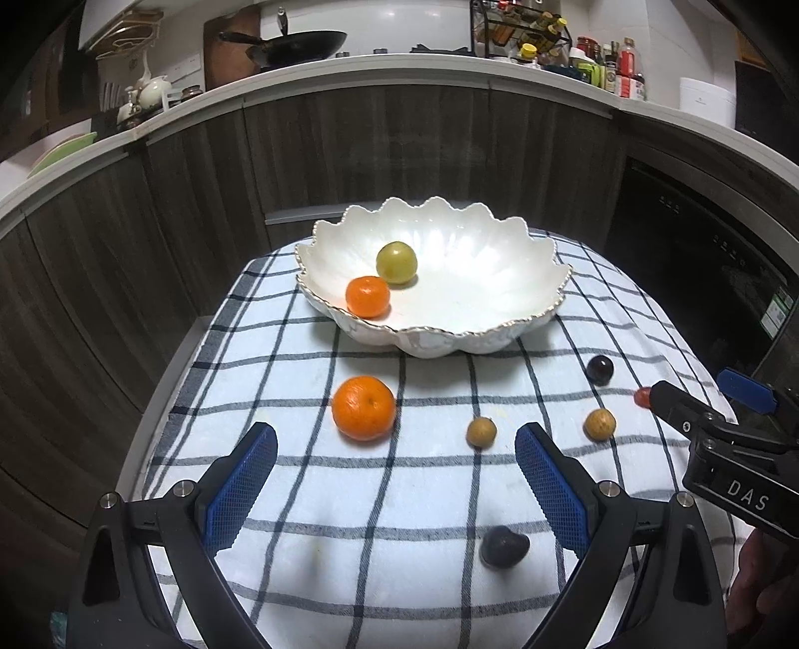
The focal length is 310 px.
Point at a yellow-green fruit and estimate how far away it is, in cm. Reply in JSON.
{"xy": [398, 262], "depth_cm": 32.3}
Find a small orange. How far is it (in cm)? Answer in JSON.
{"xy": [364, 409], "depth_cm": 19.9}
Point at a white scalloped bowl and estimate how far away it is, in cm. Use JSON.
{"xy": [487, 285], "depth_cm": 35.3}
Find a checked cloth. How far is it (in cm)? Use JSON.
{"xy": [356, 546], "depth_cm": 15.8}
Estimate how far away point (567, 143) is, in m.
0.57
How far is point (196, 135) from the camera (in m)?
0.54
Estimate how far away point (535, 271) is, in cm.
31.8
